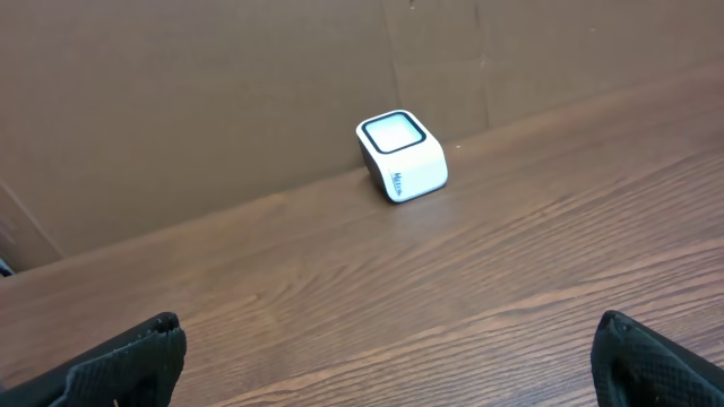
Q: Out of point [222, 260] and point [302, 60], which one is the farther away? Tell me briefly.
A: point [302, 60]
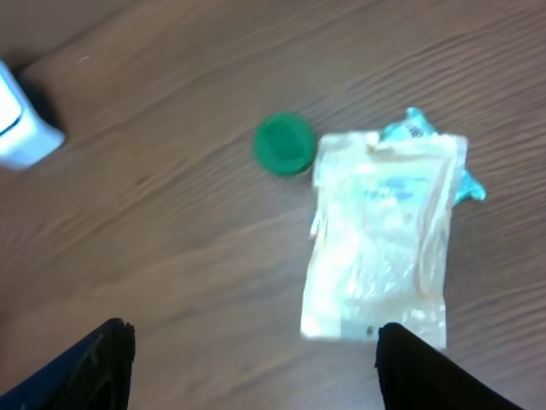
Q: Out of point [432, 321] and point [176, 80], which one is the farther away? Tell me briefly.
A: point [176, 80]
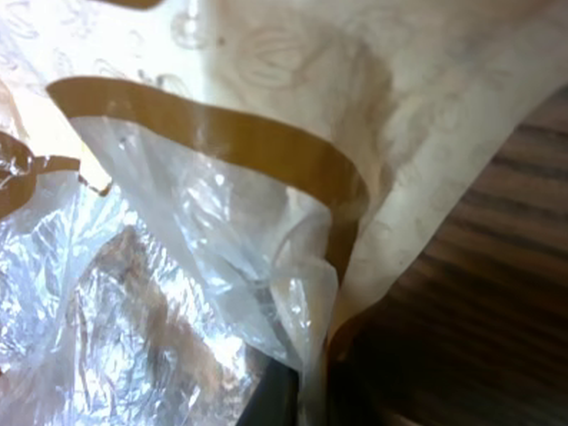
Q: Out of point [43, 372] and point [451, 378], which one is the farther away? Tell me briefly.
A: point [43, 372]
